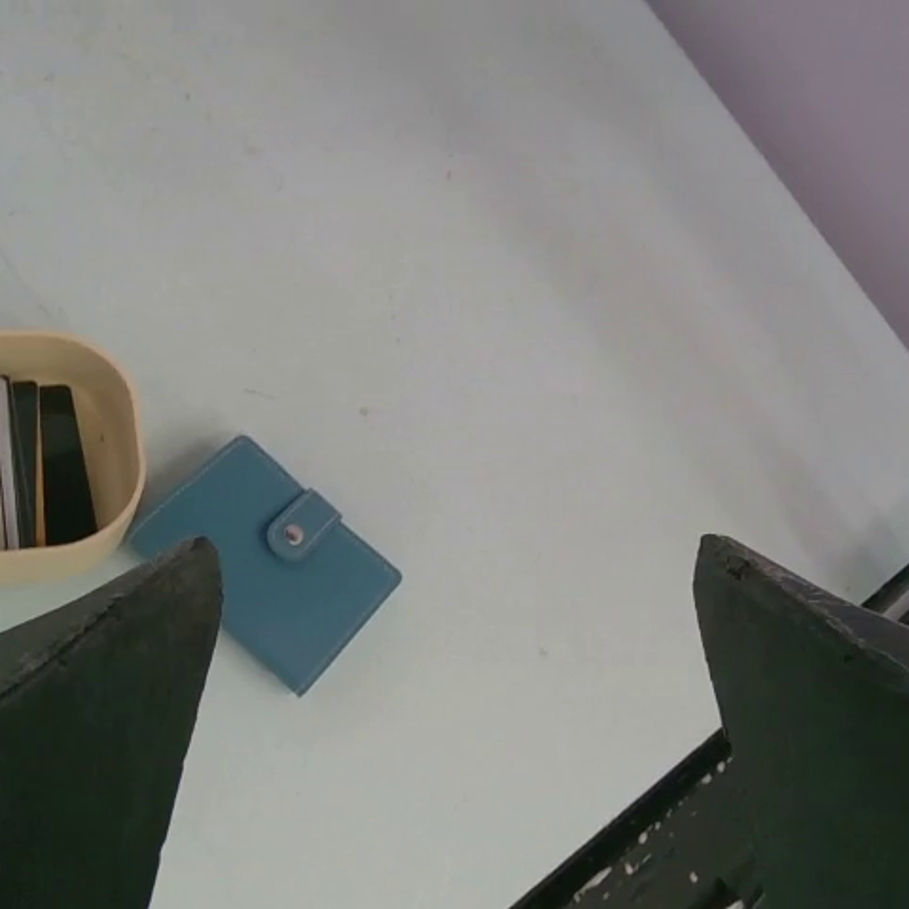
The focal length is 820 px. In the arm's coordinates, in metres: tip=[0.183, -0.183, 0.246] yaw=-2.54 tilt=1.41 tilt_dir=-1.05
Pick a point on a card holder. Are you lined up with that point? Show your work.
Card holder: pixel (307, 578)
Going straight down, the gripper lands at: (223, 761)
Error right in the picture ≈ 0.023 m
Error up in the picture ≈ 0.076 m
Picture right, in the arm's axes = (cos(yaw), sin(yaw)) = (cos(-2.54), sin(-2.54)) = (-0.824, -0.566)
Picture up, in the arm's axes = (-sin(yaw), cos(yaw)) = (0.566, -0.824)
Move = error right * picture right + error up * picture up = 0.023 * (-0.824, -0.566) + 0.076 * (0.566, -0.824) = (0.024, -0.076) m
Target = tip + move = (0.183, -0.183) + (0.024, -0.076) = (0.207, -0.259) m
Length of the move = sqrt(0.024^2 + (-0.076)^2) = 0.080 m
Lined up (within 0.02 m)? 0.080 >= 0.02, so no
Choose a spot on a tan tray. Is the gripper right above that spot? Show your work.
Tan tray: pixel (50, 358)
Going straight down, the gripper lands at: (223, 761)
Error right in the picture ≈ -0.102 m
Error up in the picture ≈ 0.156 m
Picture right, in the arm's axes = (cos(yaw), sin(yaw)) = (cos(-2.54), sin(-2.54)) = (-0.824, -0.566)
Picture up, in the arm's axes = (-sin(yaw), cos(yaw)) = (0.566, -0.824)
Move = error right * picture right + error up * picture up = -0.102 * (-0.824, -0.566) + 0.156 * (0.566, -0.824) = (0.172, -0.071) m
Target = tip + move = (0.183, -0.183) + (0.172, -0.071) = (0.355, -0.254) m
Length of the move = sqrt(0.172^2 + (-0.071)^2) = 0.186 m
Lined up (within 0.02 m)? 0.186 >= 0.02, so no
